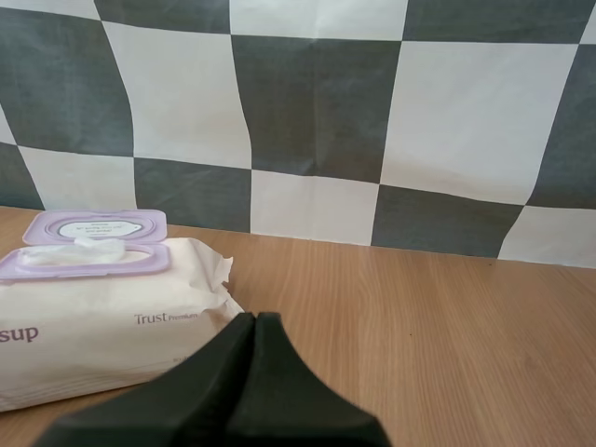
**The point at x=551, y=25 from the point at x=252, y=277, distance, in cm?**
36.1 cm

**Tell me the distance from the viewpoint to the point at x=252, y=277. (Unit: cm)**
39.0 cm

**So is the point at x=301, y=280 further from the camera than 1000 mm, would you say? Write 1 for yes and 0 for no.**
0

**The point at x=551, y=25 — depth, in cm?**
30.8 cm

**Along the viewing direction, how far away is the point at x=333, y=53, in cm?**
33.3 cm

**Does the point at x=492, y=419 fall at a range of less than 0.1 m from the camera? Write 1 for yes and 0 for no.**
0

